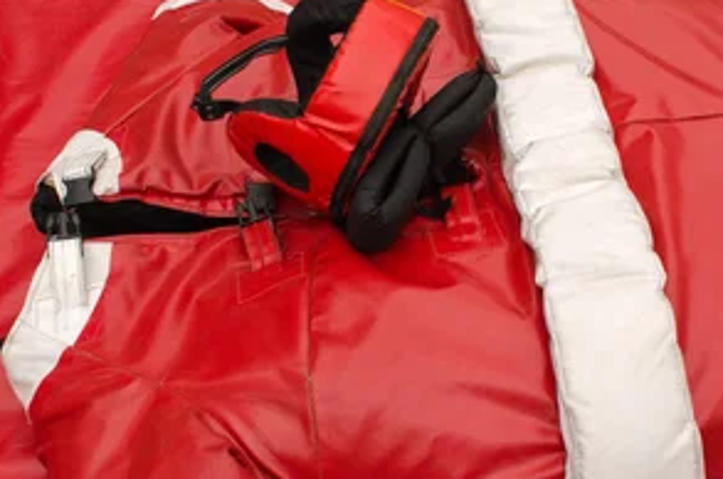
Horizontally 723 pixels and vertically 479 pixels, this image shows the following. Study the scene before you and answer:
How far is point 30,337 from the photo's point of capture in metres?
1.30

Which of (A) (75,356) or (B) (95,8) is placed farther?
(B) (95,8)

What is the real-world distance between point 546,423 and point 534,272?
18cm

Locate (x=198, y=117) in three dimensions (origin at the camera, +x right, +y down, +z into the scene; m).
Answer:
(-0.22, -0.16, 1.44)

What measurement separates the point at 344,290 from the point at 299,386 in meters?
0.13

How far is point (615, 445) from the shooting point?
1.09 meters

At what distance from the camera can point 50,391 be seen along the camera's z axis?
1272 millimetres

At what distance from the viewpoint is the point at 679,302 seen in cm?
118

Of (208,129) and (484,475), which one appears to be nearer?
(484,475)

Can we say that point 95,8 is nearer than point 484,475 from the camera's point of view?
No

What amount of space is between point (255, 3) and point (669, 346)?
3.07ft

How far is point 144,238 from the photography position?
1380 millimetres

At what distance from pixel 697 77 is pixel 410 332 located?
54 cm

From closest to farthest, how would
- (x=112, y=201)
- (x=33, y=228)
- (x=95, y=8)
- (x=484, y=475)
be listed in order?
(x=484, y=475) → (x=112, y=201) → (x=33, y=228) → (x=95, y=8)

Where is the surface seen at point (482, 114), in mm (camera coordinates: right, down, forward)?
(149, -153, 1282)

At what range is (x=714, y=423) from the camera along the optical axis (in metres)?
1.13

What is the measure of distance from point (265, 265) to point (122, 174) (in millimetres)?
254

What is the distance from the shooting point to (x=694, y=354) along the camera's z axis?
115cm

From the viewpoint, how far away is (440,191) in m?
1.32

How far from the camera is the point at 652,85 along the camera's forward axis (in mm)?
1365

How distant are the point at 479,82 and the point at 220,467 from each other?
1.83 feet

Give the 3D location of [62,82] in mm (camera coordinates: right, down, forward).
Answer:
(-539, -282, 1944)

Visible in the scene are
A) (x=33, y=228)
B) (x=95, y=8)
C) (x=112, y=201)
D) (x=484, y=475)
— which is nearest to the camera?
(x=484, y=475)
